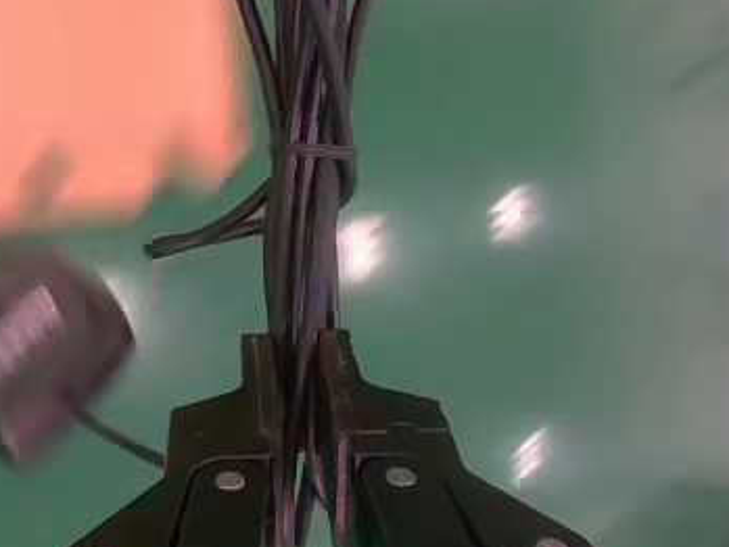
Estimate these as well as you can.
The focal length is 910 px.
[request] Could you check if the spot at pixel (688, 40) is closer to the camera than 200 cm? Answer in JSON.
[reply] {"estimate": true}
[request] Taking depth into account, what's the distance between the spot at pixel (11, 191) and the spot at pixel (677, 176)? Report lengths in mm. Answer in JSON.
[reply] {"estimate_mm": 1139}
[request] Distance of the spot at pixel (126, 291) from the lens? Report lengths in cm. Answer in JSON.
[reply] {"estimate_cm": 56.7}
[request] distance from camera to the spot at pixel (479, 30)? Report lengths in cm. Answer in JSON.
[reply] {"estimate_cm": 94.3}
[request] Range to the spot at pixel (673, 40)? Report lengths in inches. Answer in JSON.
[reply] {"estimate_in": 54.0}
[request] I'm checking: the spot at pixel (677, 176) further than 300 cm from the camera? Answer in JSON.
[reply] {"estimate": false}
